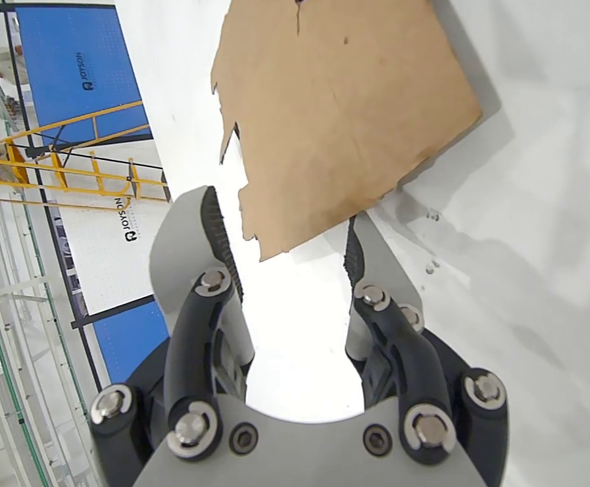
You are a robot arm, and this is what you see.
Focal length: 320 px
The spot at pixel (362, 193) and the spot at pixel (496, 163): which of them is farther from the lens?
A: the spot at pixel (496, 163)
B: the spot at pixel (362, 193)
-> B
The spot at pixel (554, 355) and the spot at pixel (89, 279): which of them is farther from the lens?
A: the spot at pixel (554, 355)
B: the spot at pixel (89, 279)
-> B
The spot at pixel (25, 486) and the spot at pixel (160, 69): which of them is farther from the lens?
A: the spot at pixel (25, 486)
B: the spot at pixel (160, 69)
-> A
